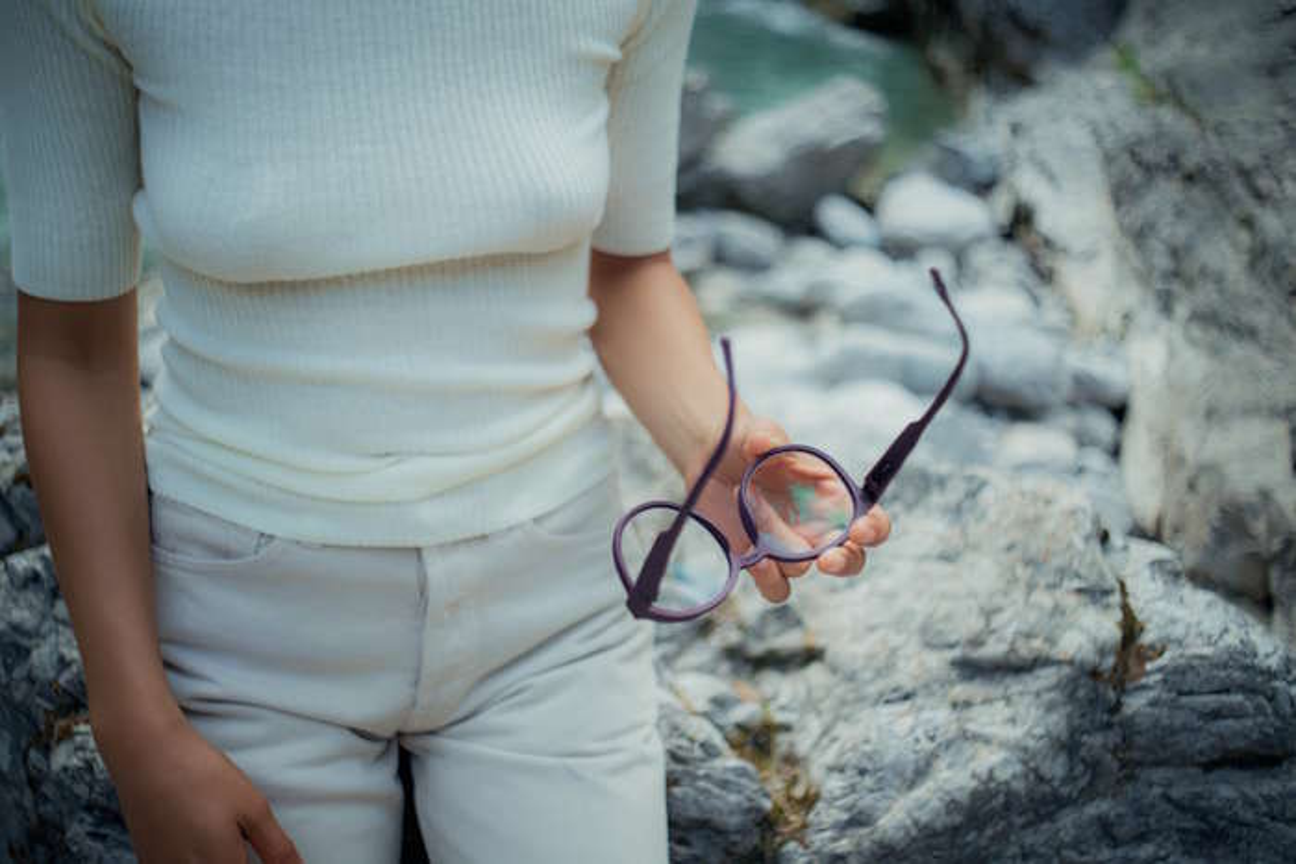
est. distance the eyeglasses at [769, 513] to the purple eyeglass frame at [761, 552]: 2.6 centimetres
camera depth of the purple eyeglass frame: 76.7 centimetres
